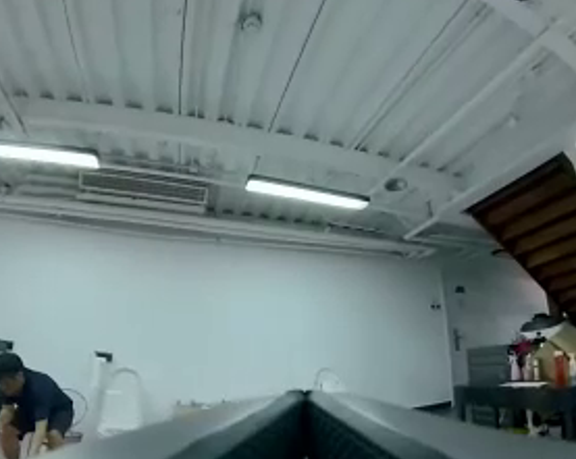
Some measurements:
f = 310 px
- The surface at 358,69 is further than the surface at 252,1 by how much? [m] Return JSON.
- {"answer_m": 0.43}
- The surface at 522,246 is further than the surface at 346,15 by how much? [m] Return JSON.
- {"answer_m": 1.68}
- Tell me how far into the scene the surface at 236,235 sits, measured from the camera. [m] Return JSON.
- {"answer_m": 3.72}
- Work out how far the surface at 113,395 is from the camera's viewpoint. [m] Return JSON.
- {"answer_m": 2.59}
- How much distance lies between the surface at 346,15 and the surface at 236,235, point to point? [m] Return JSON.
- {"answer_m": 2.68}
